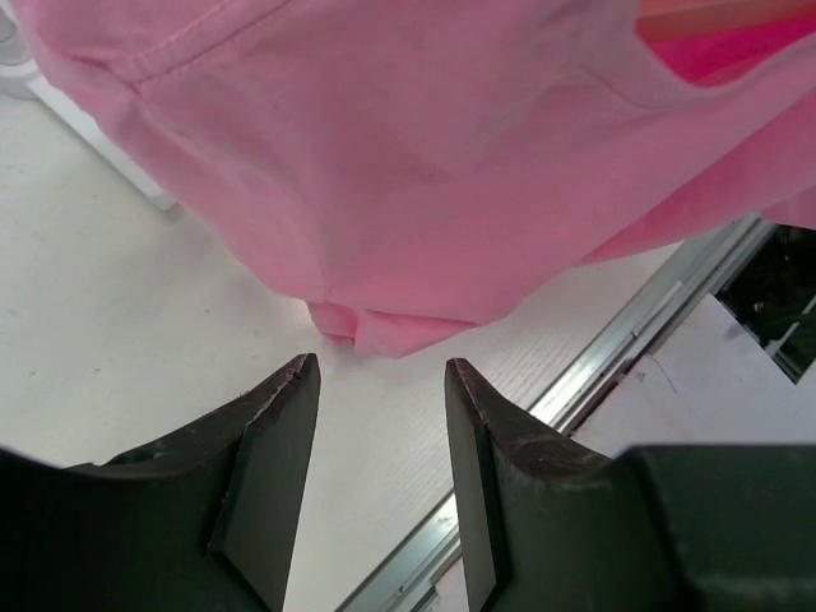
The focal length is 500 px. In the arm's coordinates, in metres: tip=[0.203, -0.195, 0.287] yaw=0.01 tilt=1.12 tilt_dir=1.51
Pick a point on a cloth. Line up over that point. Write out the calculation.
Cloth: at (422, 167)
Spot straight below the gripper: (343, 407)
Error right in the picture: about 0.019 m
Error up in the picture: about 0.082 m
Picture right, in the arm's axes = (cos(yaw), sin(yaw)) = (cos(0.01), sin(0.01)) = (1.000, 0.010)
Picture up, in the arm's axes = (-sin(yaw), cos(yaw)) = (-0.010, 1.000)
Move = error right * picture right + error up * picture up = 0.019 * (1.000, 0.010) + 0.082 * (-0.010, 1.000) = (0.018, 0.082) m
Target = tip + move = (0.203, -0.195) + (0.018, 0.082) = (0.221, -0.113) m
Length of the move = sqrt(0.018^2 + 0.082^2) = 0.084 m
Lined up already (within 0.02 m)? 0.084 >= 0.02, so no
